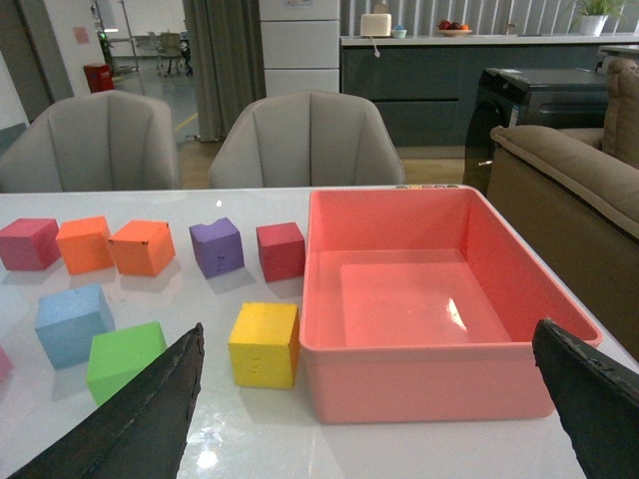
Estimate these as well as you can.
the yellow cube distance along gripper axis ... 8.3 in
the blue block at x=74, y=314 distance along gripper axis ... 9.8 in
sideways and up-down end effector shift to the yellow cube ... left by 2.4 in / down by 7.8 in
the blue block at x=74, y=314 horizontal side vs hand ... left
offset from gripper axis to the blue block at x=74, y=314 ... left by 10.6 in / down by 8.1 in
